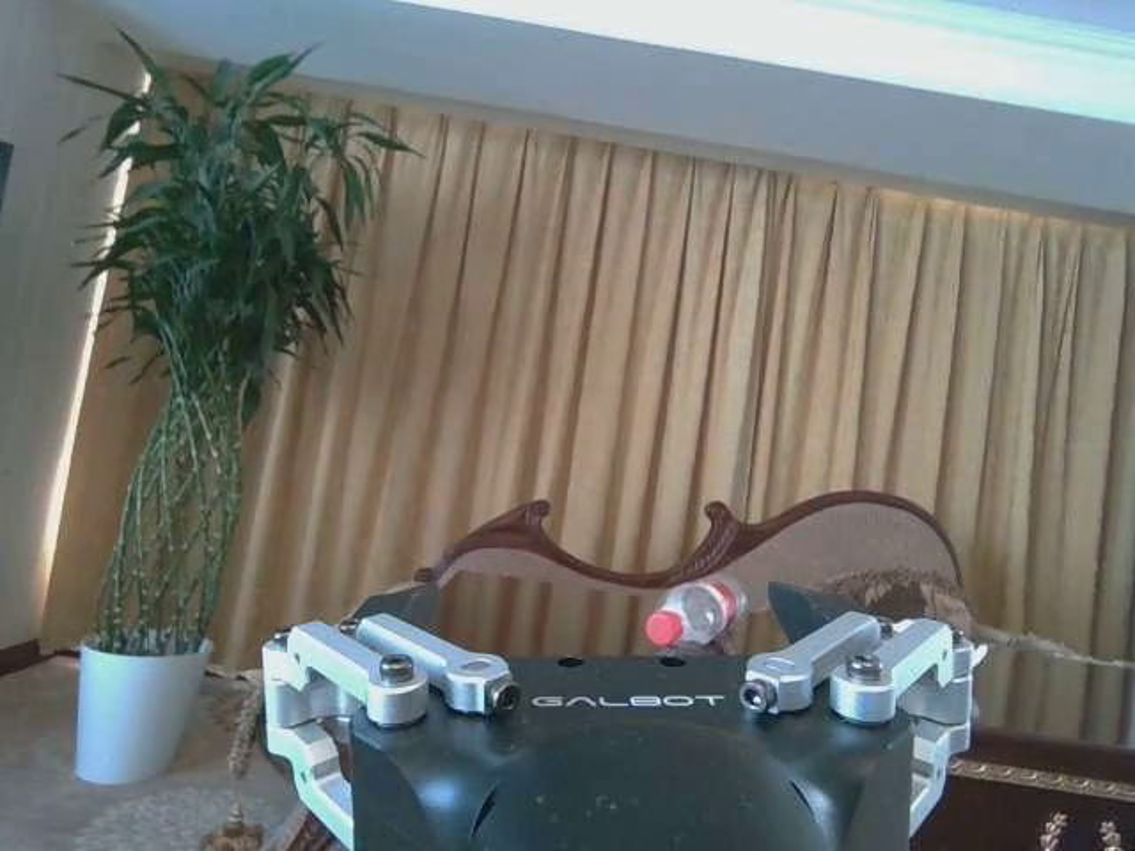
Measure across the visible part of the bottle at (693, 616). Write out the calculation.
Actual span ≈ 7.1 cm
Edges: (669, 592), (716, 638)
Span in pixels = √((716 - 669)² + (638 - 592)²) = 66 px
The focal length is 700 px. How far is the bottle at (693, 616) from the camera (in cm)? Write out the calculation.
Distance = focal length × actual span / span in pixels = 700 × 7.1 / 66 = 75.3 cm
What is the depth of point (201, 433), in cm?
199.2
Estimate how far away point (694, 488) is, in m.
2.713
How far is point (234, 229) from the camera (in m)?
1.931
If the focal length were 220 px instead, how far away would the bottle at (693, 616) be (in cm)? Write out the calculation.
Distance = focal length × actual span / span in pixels = 220 × 7.1 / 66 = 23.7 cm
